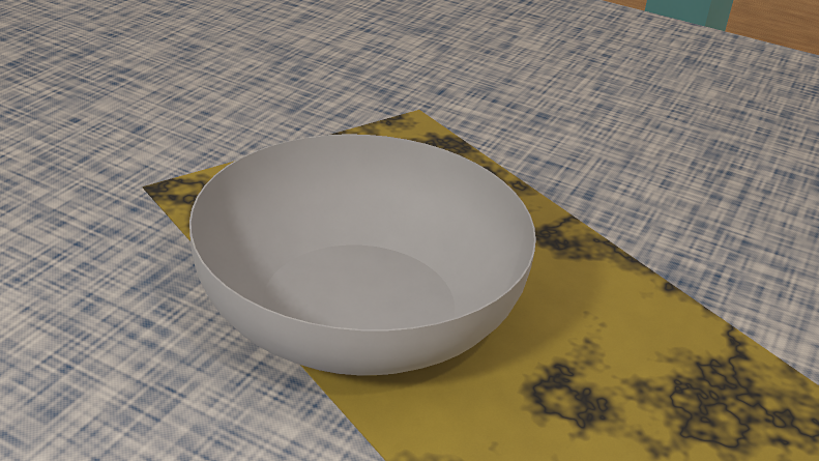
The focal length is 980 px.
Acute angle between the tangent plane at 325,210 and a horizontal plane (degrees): 40
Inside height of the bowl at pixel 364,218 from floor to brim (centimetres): 7
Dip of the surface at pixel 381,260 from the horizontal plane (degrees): 0
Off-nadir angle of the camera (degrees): 56
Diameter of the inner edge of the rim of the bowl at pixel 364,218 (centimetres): 21
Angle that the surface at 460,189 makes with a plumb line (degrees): 15
